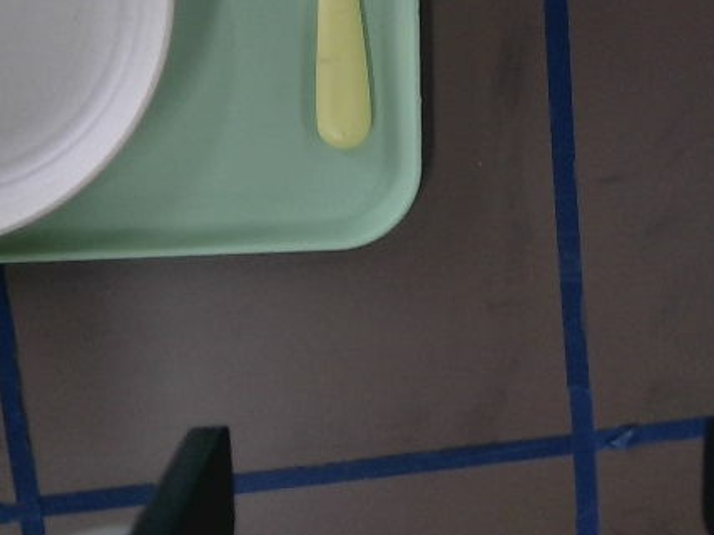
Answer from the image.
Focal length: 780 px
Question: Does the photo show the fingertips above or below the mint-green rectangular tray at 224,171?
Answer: Below

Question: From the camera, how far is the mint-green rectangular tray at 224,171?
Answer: 31.7 cm

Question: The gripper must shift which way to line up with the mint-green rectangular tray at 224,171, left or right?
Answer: Left

